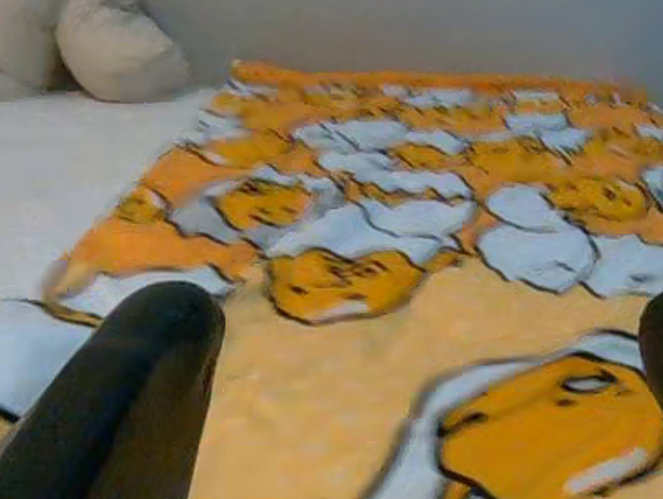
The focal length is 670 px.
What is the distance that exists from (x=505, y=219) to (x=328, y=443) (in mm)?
356

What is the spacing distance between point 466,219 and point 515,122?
1.280 ft

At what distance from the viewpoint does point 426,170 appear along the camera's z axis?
0.776m

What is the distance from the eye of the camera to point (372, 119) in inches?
38.60

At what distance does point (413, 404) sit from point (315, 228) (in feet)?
0.879

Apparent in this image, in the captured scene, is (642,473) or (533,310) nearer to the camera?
(642,473)

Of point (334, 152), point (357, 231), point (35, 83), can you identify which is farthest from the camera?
point (35, 83)

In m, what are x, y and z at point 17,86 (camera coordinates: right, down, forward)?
(-0.513, -0.267, 1.141)

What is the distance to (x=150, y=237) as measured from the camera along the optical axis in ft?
1.963

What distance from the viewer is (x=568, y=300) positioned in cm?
48.3

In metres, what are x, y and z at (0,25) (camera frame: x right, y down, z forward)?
(-0.523, -0.355, 1.107)

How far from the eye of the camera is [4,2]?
3.598 feet

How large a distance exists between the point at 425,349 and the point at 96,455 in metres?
0.377

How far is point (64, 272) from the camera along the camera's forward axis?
537mm

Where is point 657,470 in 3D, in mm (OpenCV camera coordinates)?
(159, 108, 315)

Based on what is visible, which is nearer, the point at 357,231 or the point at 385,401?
the point at 385,401

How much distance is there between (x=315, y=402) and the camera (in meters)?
0.378

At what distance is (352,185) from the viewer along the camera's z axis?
0.722 metres

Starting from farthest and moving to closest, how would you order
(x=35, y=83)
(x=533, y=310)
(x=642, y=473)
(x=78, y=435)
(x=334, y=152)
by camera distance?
1. (x=35, y=83)
2. (x=334, y=152)
3. (x=533, y=310)
4. (x=642, y=473)
5. (x=78, y=435)

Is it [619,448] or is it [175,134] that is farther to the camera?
[175,134]

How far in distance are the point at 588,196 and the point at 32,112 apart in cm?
81.5

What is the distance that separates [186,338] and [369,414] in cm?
29.2

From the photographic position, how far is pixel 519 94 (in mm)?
1114
